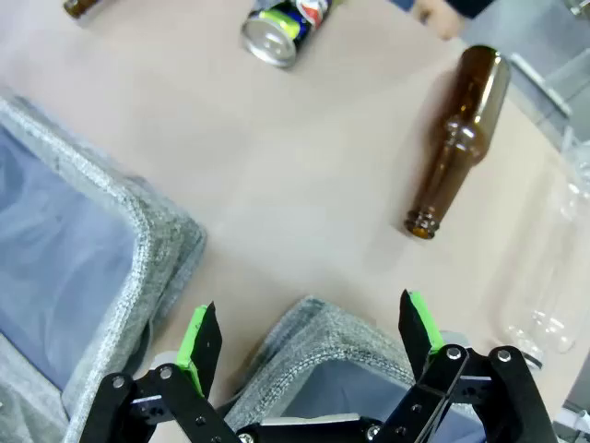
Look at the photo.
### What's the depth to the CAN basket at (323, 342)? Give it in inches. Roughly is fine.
6 inches.

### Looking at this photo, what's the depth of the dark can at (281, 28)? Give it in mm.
221 millimetres.

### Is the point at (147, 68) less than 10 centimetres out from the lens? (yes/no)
No.

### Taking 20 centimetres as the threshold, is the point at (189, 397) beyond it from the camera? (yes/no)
No.

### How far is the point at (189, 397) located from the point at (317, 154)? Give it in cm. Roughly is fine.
21 centimetres.

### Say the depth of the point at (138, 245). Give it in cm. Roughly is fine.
13 centimetres.

